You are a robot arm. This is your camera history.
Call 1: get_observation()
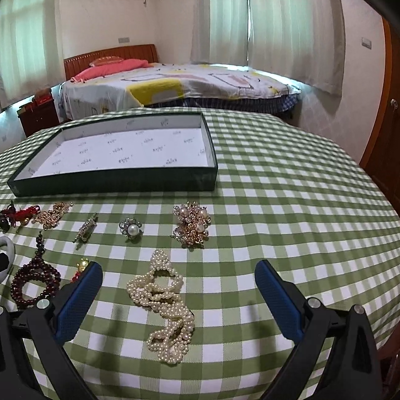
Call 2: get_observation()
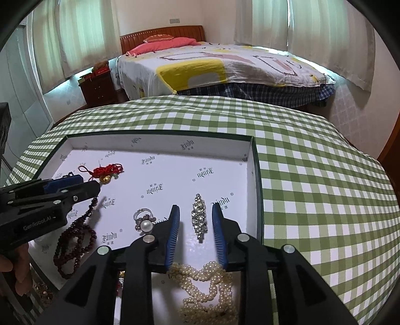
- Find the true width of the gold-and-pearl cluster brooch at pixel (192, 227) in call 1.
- Approximately 3.4 cm.
